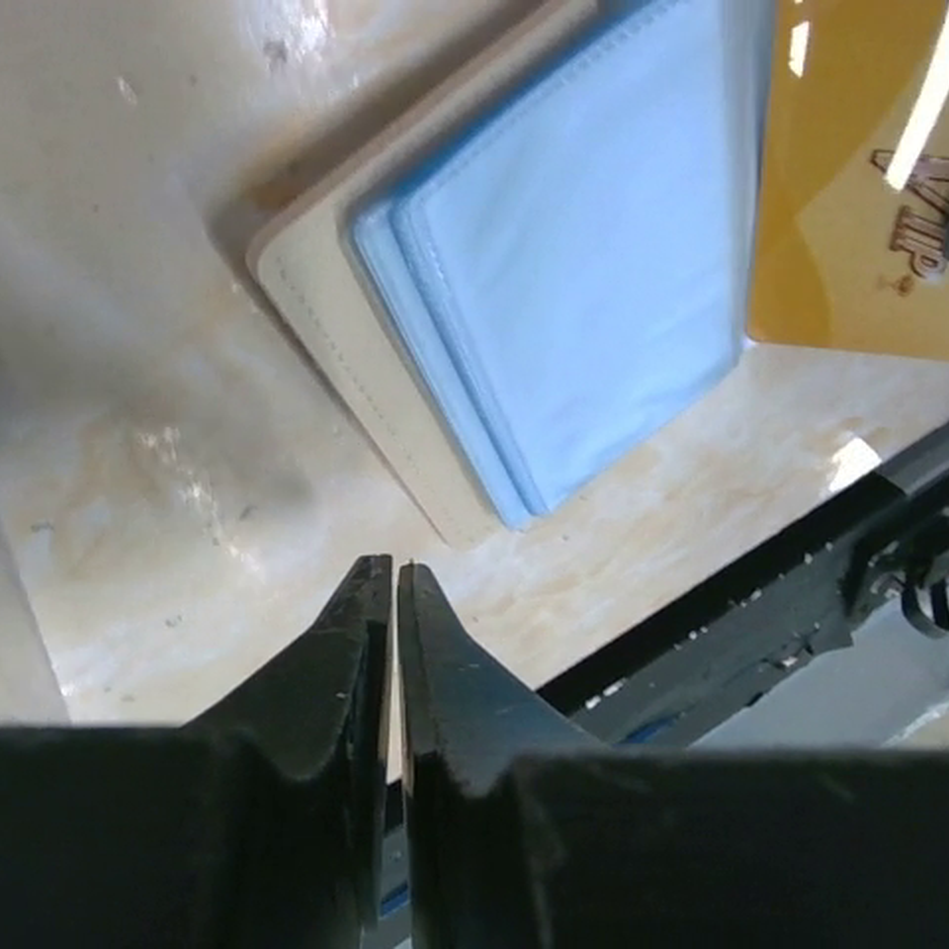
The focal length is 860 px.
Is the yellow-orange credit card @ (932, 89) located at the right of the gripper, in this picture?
Yes.

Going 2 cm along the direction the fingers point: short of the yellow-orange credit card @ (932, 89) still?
Yes.

